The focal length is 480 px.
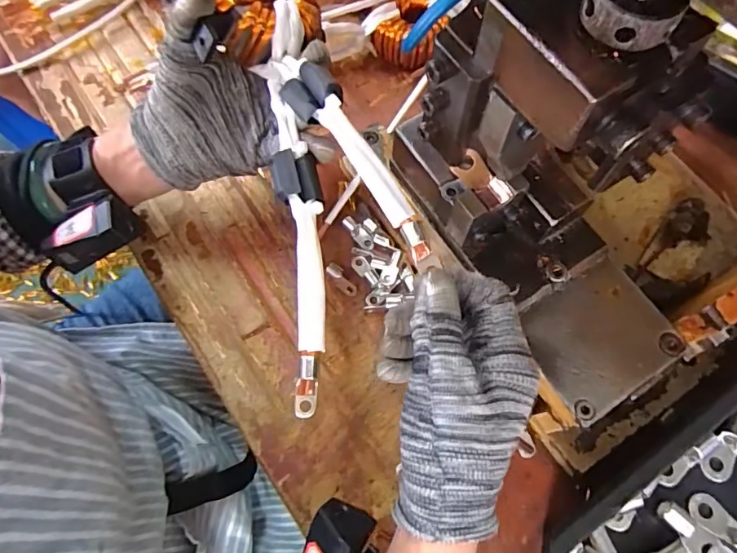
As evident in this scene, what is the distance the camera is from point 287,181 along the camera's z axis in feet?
0.954

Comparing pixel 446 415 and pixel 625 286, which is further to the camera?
pixel 625 286

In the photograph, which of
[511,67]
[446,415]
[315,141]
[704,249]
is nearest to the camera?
[511,67]

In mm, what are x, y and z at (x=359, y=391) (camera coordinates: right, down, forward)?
(-6, 87, 365)

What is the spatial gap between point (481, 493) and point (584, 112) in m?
0.159

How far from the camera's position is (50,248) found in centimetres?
34.1

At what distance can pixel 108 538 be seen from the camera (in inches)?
9.88

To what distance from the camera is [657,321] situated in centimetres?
29.5

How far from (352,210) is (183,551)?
315mm

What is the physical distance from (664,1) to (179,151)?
28.2 centimetres

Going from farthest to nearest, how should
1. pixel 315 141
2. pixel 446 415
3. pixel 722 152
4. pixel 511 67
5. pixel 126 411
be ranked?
pixel 722 152 → pixel 126 411 → pixel 315 141 → pixel 446 415 → pixel 511 67

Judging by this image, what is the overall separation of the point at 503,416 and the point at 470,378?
2.1 cm

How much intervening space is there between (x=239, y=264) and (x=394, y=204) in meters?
0.198

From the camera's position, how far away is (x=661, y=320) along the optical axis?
29.6cm

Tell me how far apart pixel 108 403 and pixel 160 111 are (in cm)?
19.8

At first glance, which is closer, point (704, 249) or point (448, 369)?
point (448, 369)

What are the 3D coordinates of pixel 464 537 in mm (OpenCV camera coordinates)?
(41, 111, 204)

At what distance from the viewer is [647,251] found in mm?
385

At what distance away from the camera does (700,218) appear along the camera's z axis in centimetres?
37.9

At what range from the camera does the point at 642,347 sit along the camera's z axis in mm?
288

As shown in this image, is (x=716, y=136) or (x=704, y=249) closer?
(x=704, y=249)

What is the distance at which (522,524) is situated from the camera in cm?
33.4

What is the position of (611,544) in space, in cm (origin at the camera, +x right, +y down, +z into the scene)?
(16.2, 17.8, 32.0)
